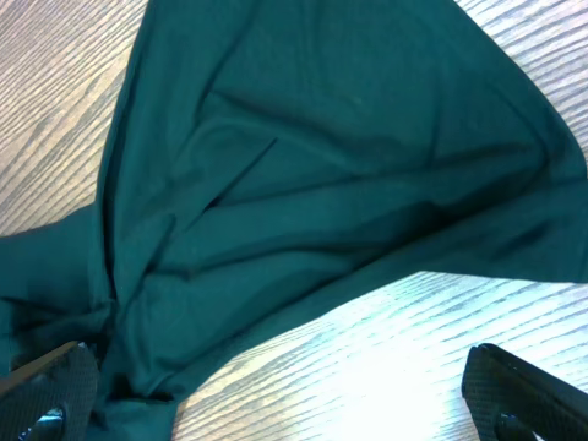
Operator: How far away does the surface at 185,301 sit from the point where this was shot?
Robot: ~356 millimeters
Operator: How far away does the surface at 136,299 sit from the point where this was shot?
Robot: ~370 millimeters
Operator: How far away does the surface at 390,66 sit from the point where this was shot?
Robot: ~278 millimeters
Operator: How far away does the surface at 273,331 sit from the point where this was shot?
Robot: ~341 millimeters
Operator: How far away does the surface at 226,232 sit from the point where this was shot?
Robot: ~332 millimeters
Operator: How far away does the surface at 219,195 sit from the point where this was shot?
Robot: ~326 millimeters
